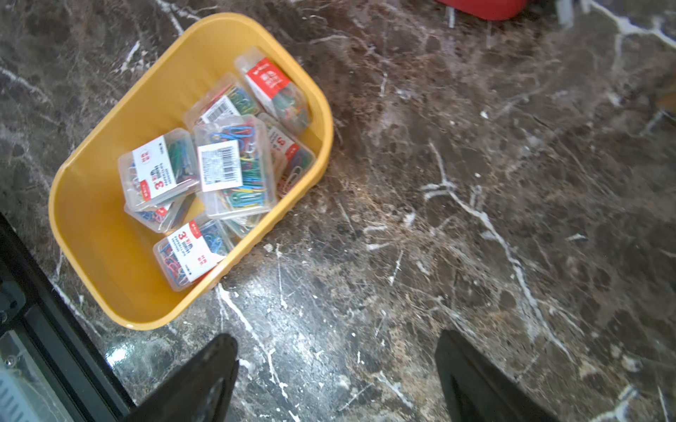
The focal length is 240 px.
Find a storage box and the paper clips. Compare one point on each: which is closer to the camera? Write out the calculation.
Storage box: pixel (95, 237), depth ≈ 21.9 cm
Paper clips: pixel (234, 164), depth ≈ 17.6 cm
Compare the depths: 17.6 < 21.9
Closer: paper clips
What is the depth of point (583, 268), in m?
0.216
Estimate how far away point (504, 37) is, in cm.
23.6
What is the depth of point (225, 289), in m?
0.253
